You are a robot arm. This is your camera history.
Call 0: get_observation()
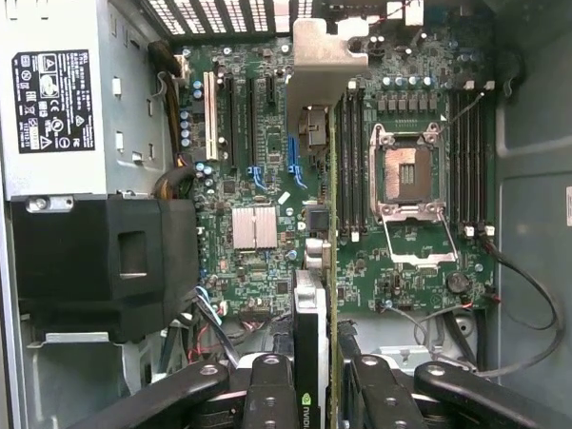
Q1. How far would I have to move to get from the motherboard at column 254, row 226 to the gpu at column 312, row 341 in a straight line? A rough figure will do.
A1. 10 inches

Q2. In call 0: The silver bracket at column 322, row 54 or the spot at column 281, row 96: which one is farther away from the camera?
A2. the spot at column 281, row 96

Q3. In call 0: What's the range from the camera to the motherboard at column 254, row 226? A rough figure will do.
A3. 15 inches

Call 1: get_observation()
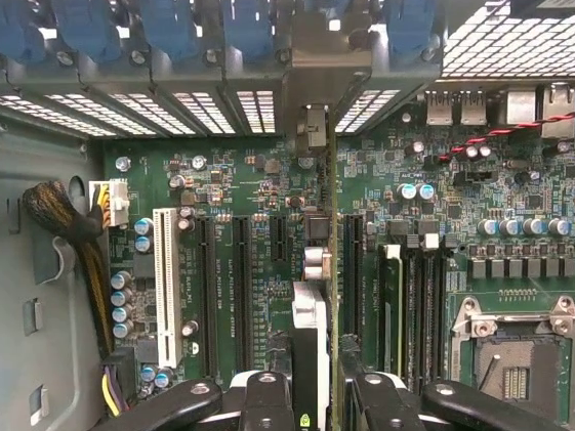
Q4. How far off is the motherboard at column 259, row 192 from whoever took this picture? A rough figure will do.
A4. 9 inches

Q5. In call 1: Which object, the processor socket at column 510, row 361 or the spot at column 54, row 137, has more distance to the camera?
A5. the processor socket at column 510, row 361

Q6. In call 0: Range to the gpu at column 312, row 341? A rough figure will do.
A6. 5 inches

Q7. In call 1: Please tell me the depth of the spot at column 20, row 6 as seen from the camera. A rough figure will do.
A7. 4 inches

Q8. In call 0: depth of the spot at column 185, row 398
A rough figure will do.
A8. 3 inches

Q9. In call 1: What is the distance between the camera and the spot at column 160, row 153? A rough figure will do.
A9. 9 inches

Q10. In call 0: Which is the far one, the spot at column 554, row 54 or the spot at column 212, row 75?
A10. the spot at column 212, row 75

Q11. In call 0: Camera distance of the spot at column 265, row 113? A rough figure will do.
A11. 15 inches

